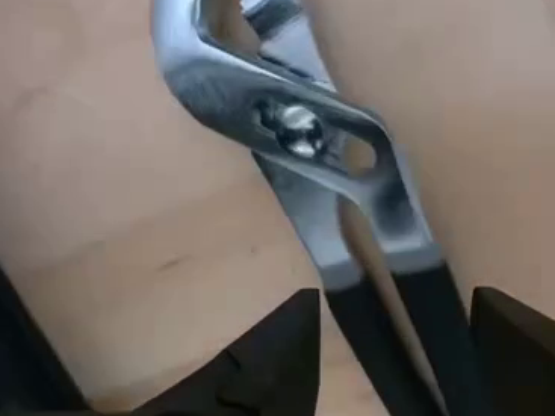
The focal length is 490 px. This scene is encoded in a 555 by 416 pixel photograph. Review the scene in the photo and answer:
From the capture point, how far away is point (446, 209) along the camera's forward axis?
0.404 feet

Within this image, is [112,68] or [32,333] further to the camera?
[32,333]

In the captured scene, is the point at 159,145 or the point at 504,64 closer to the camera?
the point at 504,64

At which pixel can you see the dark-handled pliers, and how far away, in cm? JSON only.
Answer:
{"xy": [316, 177], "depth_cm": 11.9}

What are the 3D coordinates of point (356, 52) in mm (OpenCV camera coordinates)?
(19, -38, 119)

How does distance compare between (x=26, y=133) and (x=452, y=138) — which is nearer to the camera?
(x=452, y=138)

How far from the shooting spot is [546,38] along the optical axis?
10.7 centimetres

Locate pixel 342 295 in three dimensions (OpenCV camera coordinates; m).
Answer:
(0.017, 0.023, 0.128)

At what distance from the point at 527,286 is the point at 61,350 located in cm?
14.3

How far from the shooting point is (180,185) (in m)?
0.14

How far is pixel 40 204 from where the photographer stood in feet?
0.50

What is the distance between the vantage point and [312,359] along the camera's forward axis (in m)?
0.09

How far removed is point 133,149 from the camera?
140 millimetres

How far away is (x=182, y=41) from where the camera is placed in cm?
11.8

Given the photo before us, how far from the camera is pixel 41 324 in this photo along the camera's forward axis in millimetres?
163

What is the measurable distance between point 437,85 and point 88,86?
0.298 feet

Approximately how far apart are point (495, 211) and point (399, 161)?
3.1 centimetres
